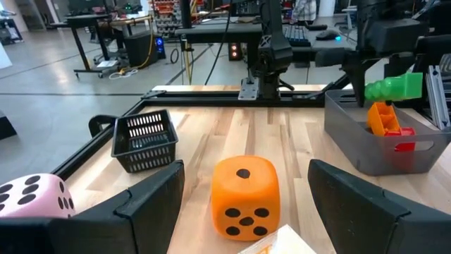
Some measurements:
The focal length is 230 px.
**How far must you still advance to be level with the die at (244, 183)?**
Something like 132 mm.

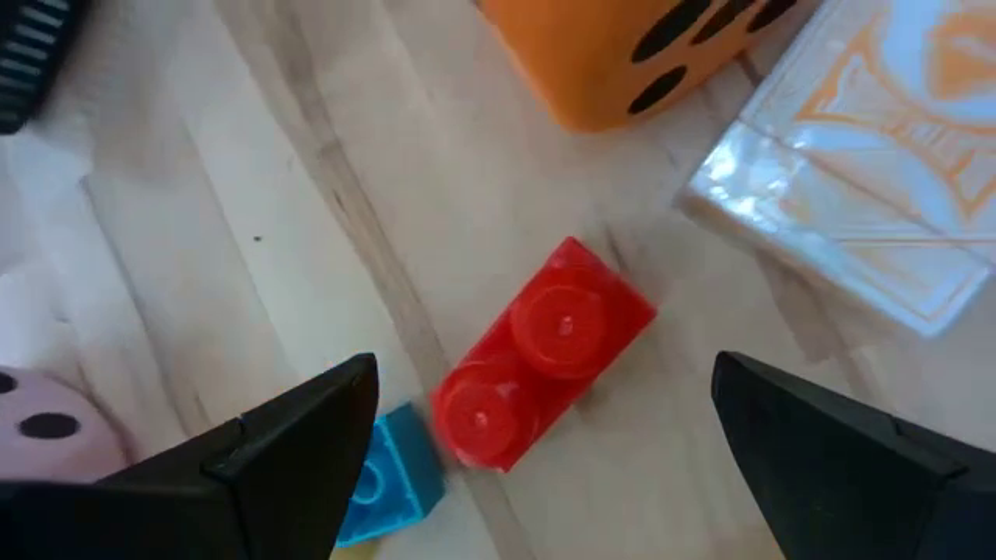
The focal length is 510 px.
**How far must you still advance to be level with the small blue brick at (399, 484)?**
Something like 22 mm.

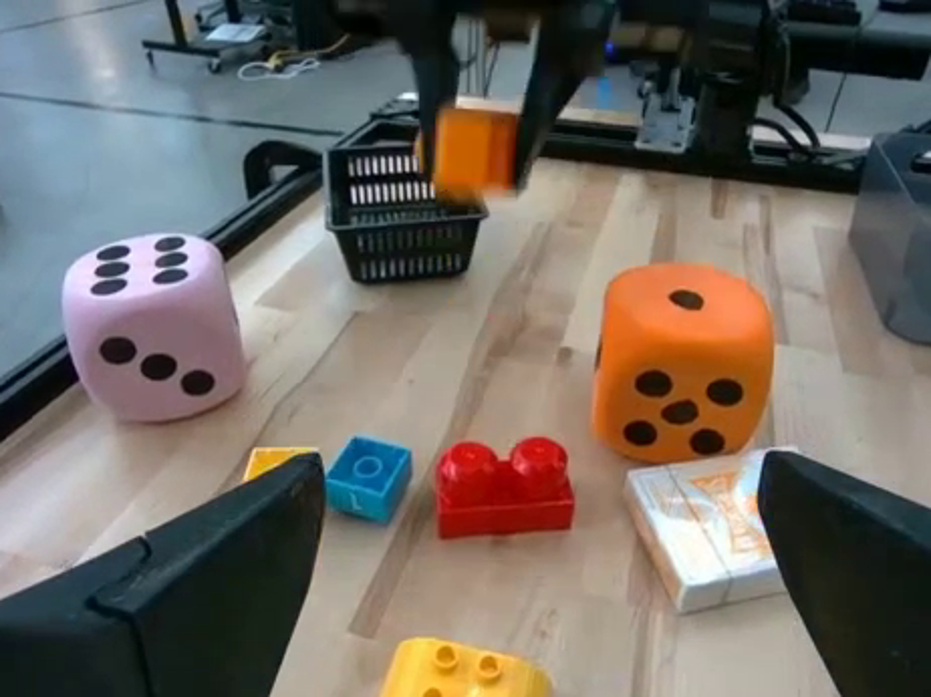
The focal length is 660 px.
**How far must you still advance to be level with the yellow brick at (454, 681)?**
Something like 82 mm.

